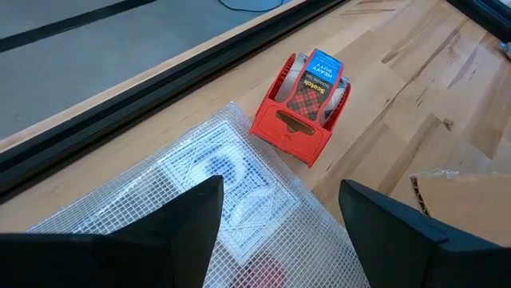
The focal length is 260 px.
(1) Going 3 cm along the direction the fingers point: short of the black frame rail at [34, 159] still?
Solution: yes
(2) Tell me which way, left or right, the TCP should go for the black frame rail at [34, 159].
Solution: left
